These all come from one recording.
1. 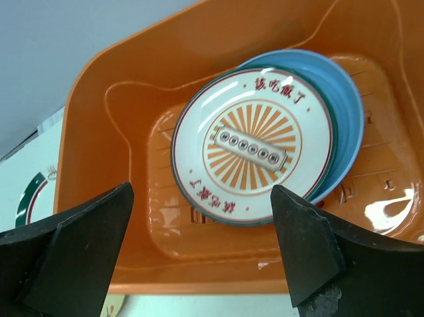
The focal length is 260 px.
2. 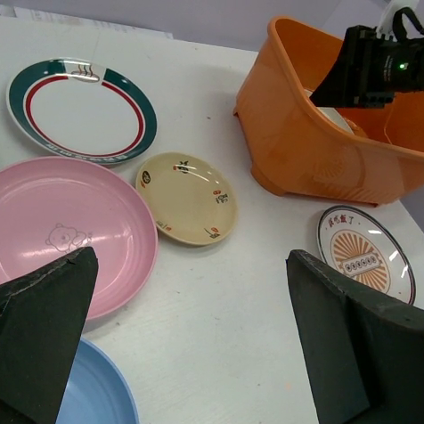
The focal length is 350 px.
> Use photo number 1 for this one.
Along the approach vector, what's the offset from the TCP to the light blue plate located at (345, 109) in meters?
approx. 0.127 metres
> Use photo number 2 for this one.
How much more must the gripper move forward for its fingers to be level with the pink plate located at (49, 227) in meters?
approx. 0.157 metres
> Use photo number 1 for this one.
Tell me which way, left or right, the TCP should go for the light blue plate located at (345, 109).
right
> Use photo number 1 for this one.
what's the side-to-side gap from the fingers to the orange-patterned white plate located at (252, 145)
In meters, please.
0.054 metres to the right
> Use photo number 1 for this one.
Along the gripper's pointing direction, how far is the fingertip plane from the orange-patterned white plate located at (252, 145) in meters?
approx. 0.135 metres
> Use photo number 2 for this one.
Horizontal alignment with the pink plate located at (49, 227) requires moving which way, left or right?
left
